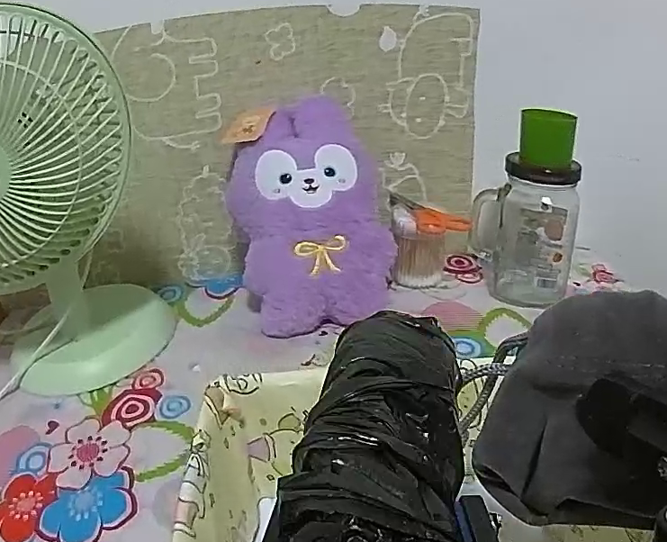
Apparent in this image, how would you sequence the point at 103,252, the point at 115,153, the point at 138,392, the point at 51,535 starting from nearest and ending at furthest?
the point at 51,535
the point at 115,153
the point at 138,392
the point at 103,252

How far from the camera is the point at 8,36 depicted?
288 mm

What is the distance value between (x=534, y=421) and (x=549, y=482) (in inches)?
0.63

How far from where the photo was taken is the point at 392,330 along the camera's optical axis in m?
0.15

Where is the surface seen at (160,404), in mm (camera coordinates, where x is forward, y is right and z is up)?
(414, -138, -102)

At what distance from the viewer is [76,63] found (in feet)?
1.04

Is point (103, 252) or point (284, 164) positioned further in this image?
point (103, 252)

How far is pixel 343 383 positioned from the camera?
0.416ft

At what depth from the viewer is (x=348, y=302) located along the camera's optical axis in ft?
1.59

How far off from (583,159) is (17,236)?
58.6 centimetres

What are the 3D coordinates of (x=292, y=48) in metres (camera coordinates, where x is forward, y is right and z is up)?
(0.520, -0.042, 0.223)

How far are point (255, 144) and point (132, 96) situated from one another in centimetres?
14.5

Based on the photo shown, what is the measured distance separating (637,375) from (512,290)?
0.41m

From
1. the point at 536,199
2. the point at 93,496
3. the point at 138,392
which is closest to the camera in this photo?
the point at 93,496

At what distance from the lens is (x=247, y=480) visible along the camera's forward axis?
28.6 centimetres

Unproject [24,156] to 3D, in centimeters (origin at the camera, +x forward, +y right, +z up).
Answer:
(31.4, -19.9, 8.1)

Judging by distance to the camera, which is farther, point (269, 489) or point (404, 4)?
point (404, 4)

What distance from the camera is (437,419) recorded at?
0.411ft

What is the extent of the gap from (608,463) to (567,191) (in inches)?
15.70

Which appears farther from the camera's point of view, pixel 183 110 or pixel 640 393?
pixel 183 110

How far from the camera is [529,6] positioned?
1.715 ft

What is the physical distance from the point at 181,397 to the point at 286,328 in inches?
4.44

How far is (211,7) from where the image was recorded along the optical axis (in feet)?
1.61
